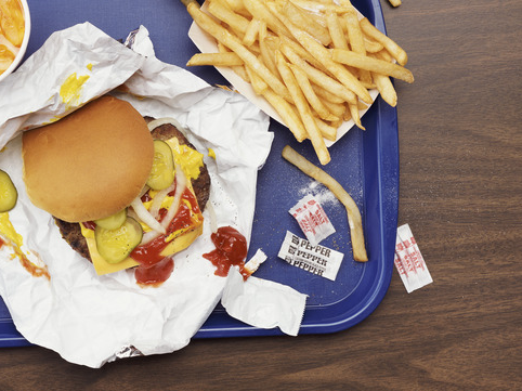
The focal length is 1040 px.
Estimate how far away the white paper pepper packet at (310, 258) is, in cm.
83.4
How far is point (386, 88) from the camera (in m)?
0.782
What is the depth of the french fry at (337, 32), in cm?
77.6
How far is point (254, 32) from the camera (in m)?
0.777
